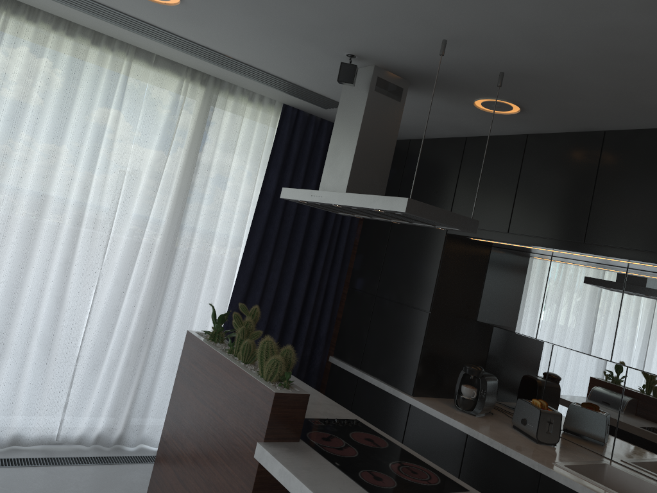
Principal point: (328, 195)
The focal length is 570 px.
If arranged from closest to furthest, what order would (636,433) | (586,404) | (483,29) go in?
(483,29), (636,433), (586,404)

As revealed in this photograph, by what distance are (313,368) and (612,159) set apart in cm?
271

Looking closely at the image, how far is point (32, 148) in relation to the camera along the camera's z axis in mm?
3354

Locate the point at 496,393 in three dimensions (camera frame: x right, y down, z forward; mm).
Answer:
(1101, 1294, 3720)

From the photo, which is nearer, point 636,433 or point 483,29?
point 483,29

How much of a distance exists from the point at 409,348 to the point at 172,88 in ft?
7.84

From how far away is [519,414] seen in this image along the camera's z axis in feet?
11.4

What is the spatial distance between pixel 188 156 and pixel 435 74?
1.88 meters

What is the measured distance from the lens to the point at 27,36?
3.35 meters

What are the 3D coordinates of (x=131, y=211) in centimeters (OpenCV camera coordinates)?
(-130, 10, 373)

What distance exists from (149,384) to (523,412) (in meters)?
2.42

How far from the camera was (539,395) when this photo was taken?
3750 mm

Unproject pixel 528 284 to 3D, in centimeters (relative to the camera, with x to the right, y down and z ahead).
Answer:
(134, 59, 379)

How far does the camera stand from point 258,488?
7.60 feet

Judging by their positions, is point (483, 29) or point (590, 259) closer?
point (483, 29)

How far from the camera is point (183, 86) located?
3844 millimetres

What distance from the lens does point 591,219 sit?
9.93 ft

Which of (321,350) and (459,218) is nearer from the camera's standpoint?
(459,218)

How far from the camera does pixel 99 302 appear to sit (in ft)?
11.9

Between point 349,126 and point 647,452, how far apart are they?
245cm

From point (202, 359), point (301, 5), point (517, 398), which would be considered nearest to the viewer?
point (301, 5)

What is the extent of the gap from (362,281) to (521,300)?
3.98ft

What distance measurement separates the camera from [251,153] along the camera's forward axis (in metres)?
4.18
